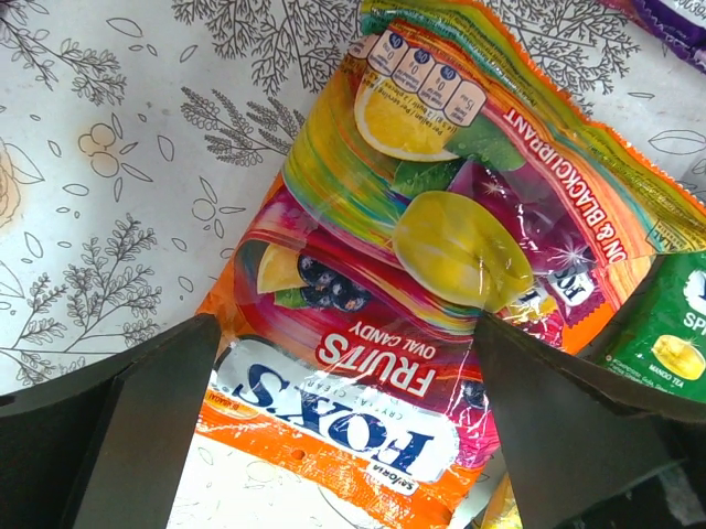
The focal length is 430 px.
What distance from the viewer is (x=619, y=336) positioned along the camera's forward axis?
0.151 m

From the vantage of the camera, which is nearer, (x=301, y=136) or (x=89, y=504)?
(x=89, y=504)

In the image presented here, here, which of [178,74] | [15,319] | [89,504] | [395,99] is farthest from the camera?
[15,319]

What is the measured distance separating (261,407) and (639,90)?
0.555 ft

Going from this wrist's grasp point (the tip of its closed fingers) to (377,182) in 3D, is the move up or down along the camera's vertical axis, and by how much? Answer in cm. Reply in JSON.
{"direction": "up", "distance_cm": 4.4}

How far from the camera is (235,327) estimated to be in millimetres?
142

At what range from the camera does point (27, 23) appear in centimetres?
13.7

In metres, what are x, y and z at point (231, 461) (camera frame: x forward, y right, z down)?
(0.181, -0.053, 0.081)

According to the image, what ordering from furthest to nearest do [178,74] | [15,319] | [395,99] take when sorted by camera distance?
[15,319]
[178,74]
[395,99]

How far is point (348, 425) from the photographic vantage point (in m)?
0.152

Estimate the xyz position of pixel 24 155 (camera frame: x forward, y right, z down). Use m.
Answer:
(0.147, -0.115, -0.040)

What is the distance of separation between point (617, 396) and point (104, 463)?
0.326 feet

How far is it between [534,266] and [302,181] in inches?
2.96

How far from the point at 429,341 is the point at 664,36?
11.8cm

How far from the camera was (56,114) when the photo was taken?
0.144 metres

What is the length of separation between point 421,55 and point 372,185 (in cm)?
3.8

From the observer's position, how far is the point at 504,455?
12.4 centimetres

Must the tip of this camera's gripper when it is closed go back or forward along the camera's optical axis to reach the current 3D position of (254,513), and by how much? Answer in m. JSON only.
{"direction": "forward", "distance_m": 0.040}

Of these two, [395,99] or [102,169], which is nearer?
[395,99]

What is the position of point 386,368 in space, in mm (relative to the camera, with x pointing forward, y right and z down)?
(143, 10, 33)

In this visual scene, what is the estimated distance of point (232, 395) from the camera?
0.488 ft

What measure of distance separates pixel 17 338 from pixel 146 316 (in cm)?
5.3

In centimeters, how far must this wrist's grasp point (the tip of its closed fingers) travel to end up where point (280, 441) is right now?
5.2

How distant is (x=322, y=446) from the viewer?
0.526 feet

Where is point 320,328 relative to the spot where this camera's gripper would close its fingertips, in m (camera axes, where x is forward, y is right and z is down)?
(-0.012, -0.007, 0.000)

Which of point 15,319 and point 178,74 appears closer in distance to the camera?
point 178,74

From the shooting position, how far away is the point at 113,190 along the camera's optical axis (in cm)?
15.1
